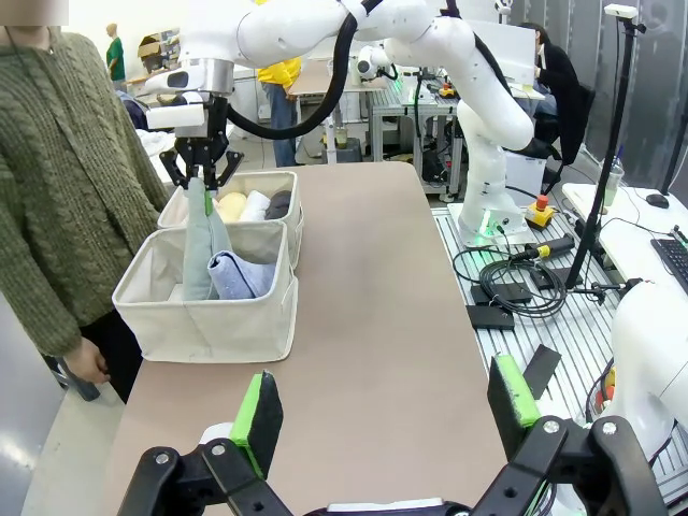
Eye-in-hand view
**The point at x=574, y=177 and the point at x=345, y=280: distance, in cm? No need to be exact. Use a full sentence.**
From the point at x=574, y=177 to the point at x=345, y=280 it is 299 cm.

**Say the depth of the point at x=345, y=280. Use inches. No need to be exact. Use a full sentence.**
From the lens, the point at x=345, y=280 is about 31 in away.

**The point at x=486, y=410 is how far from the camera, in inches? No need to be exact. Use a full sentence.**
The distance from the camera to the point at x=486, y=410 is 21 in.

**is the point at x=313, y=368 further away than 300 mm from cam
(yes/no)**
Yes.

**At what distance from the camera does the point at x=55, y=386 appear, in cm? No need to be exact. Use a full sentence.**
Seen from the camera, the point at x=55, y=386 lies at a depth of 148 cm.

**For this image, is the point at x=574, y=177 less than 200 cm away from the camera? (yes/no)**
No.

